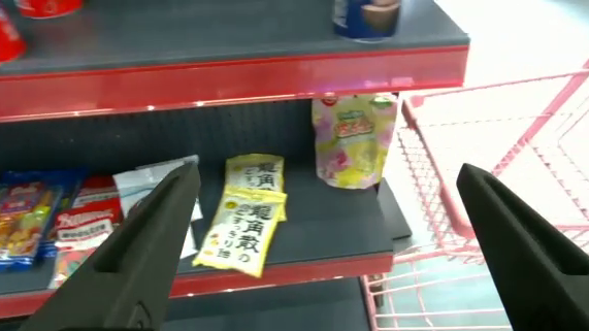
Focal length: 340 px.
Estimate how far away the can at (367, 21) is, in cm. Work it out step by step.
Physical span ≈ 6.1 cm
Opposite edges: (333, 21), (397, 21)
Apparent span = 397 - 333 = 64 px
Depth = focal length · physical span / apparent span = 340 · 6.1 / 64 = 32.4 cm
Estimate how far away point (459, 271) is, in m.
1.13
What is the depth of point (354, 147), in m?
0.70
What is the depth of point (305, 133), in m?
0.78
